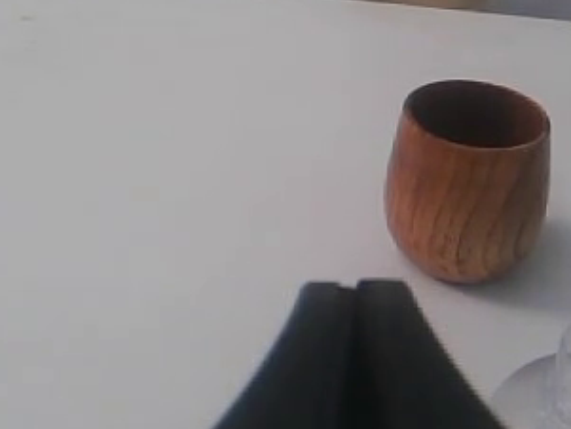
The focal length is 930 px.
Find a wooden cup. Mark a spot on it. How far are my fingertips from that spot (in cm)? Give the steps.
Where the fingertips would meet: pixel (352, 332), depth ~ 12.0 cm
Wooden cup: pixel (465, 190), depth ~ 39.2 cm
Forward = object depth - fingertip depth = 39.2 - 12.0 = 27.2 cm
Right of the fingertips ~ 5.1 cm
Down from the fingertips ~ 1.3 cm
Straight-line distance = sqrt(forward**2 + right**2 + down**2) = sqrt(27.2**2 + 5.1**2 + 1.3**2) = 27.7 cm
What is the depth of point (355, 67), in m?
0.641
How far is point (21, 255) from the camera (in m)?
0.433
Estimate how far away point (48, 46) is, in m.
0.636
